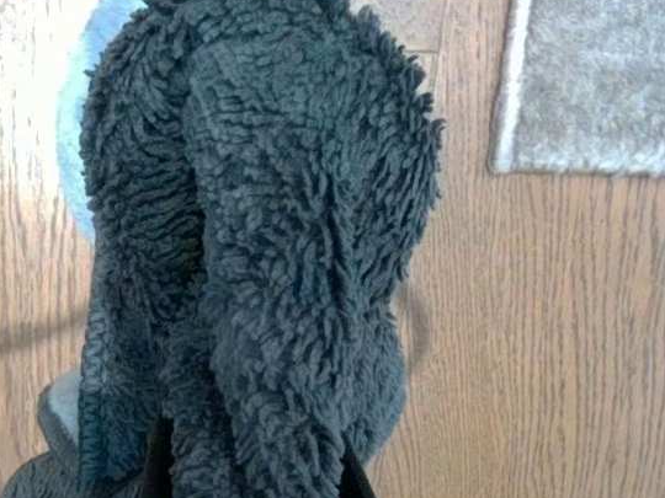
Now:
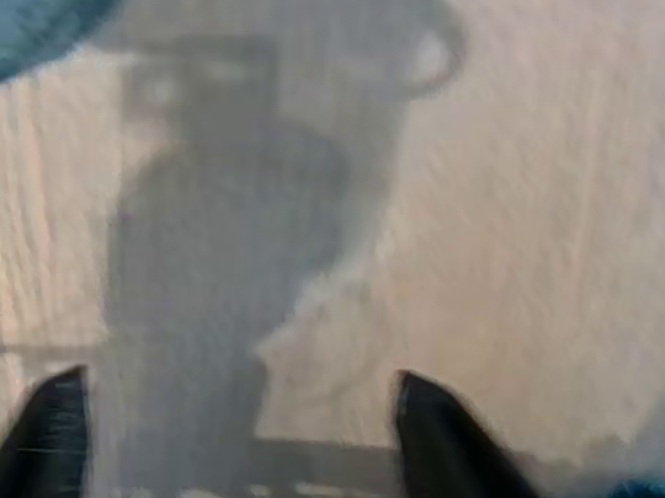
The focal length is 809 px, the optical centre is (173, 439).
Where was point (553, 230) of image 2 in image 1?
[546, 407]
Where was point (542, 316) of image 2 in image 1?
[547, 490]
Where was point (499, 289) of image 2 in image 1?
[504, 463]
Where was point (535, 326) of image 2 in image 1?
out of view
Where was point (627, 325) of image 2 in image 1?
out of view
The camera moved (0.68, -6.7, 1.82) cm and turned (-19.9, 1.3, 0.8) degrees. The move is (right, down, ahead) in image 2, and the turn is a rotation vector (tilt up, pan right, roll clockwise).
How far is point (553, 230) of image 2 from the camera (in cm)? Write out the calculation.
Same point in image 1: (546, 407)
Lens distortion: small
Without the rotation = (546, 407) rotated by (19.9, -1.3, -0.8) degrees = (550, 106)
Shift in y = 106 - 230 = -124 px
Pixels from centre = 106 - 439 = -333 px
Depth = (focal length * move down - pixels from centre * move ahead) / shift = (809 * (-6.7) - (-333) * 1.82) / (-124) = (-5420.3 - (-606.06)) / (-124) = -4814.24 / (-124) = 38.8 cm
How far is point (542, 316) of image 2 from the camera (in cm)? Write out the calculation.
Same point in image 1: (547, 490)
Lens distortion: small
Without the rotation = (547, 490) rotated by (19.9, -1.3, -0.8) degrees = (538, 198)
Shift in y = 198 - 316 = -118 px
Pixels from centre = 198 - 439 = -241 px
Depth = (focal length * move down - pixels from centre * move ahead) / shift = (809 * (-6.7) - (-241) * 1.82) / (-118) = (-5420.3 - (-438.62)) / (-118) = -4981.68 / (-118) = 42.2 cm
